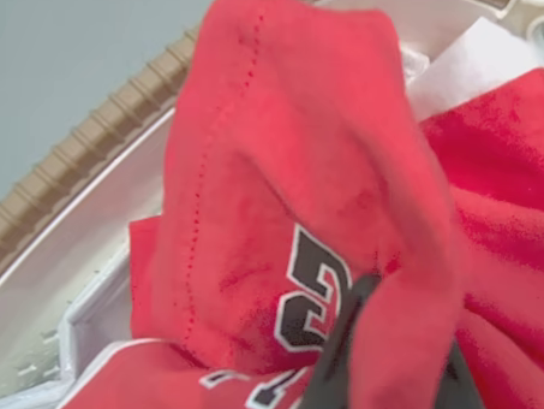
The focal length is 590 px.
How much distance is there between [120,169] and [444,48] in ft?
0.34

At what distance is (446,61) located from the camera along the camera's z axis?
178 millimetres

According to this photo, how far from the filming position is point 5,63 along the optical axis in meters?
0.35

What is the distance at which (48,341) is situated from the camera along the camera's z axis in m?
0.19

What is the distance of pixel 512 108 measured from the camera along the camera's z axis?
149 mm

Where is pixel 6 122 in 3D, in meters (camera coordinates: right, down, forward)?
(-0.138, -0.043, 0.339)

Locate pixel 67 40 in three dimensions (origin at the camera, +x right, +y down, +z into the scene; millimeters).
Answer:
(-109, -89, 349)

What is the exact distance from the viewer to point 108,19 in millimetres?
351

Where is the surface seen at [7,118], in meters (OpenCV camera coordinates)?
(-0.138, -0.045, 0.340)

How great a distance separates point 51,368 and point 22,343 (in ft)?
0.05

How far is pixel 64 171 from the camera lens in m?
0.16

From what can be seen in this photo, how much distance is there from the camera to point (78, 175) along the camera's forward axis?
0.17 metres

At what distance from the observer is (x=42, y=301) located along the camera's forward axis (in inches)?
7.08

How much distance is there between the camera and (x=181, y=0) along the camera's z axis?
35.1cm
